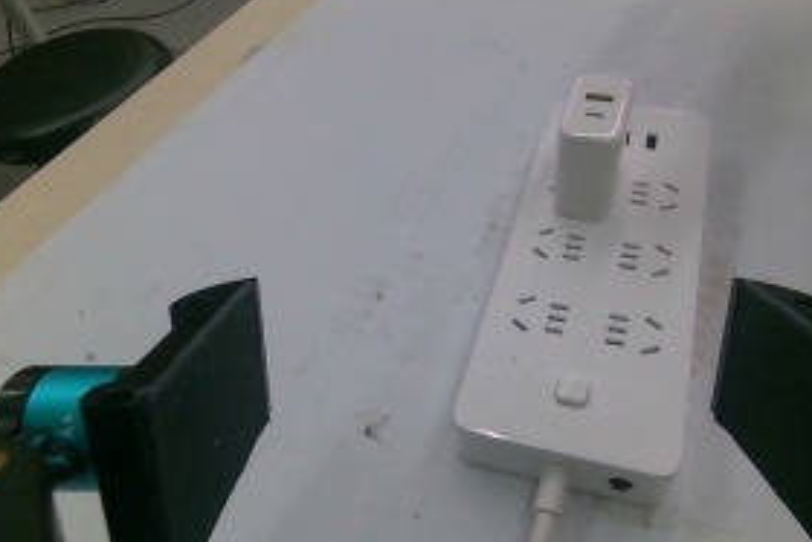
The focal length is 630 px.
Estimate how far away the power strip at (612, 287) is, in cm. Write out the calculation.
Physical size ≈ 8.5 cm
Edge pixels: (502, 259), (693, 308)
Size in the image = √((693 − 502)² + (308 − 259)²) = 197 px
Depth = focal length × physical size / size in the image = 630 × 8.5 / 197 = 27.2 cm
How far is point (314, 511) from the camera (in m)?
0.258
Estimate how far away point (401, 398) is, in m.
0.287
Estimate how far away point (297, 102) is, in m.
0.436
